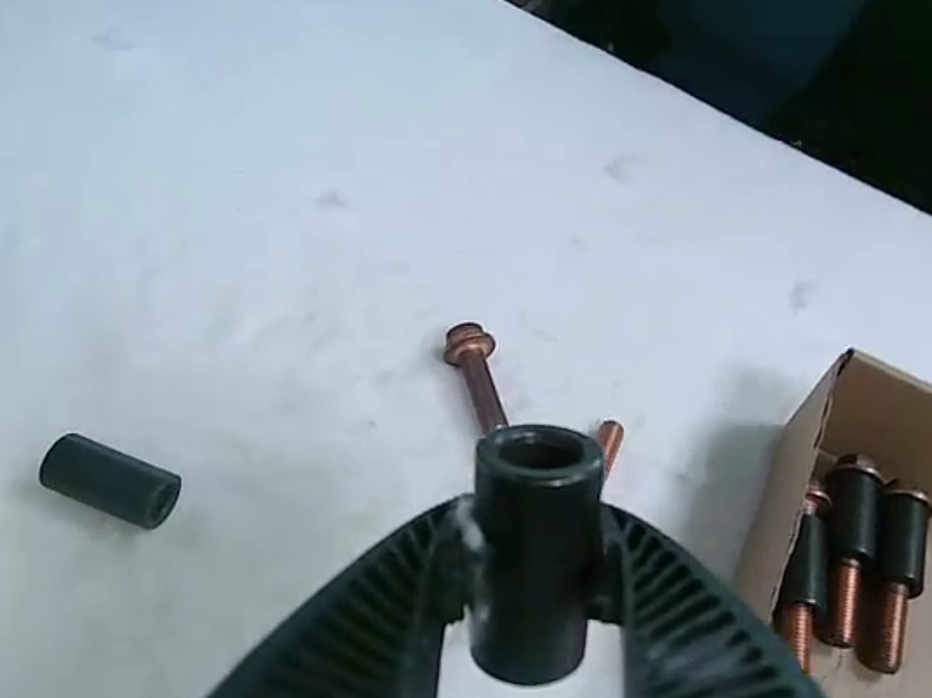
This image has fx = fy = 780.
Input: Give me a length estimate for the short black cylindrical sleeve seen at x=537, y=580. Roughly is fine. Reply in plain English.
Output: Best guess, 41mm.
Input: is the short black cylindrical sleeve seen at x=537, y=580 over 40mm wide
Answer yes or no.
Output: No
